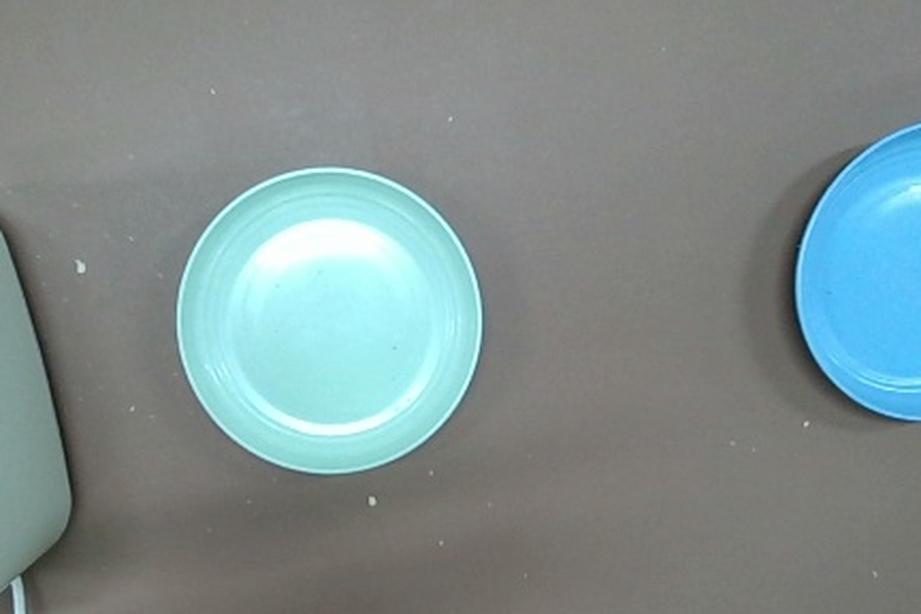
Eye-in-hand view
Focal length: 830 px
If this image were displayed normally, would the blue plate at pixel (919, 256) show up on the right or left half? Right
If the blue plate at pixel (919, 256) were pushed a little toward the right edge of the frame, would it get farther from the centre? Yes
